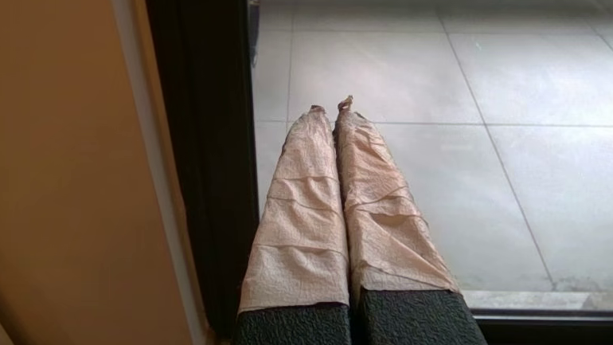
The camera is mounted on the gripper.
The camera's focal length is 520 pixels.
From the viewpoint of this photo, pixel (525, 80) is 1.804 meters away.
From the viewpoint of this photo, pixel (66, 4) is 0.429 meters away.
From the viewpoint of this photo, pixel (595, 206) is 1.418 meters away.
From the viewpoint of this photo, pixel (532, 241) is 1.331 meters away.
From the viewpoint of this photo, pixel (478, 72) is 1.829 meters away.
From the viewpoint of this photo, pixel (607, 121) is 1.663 meters away.
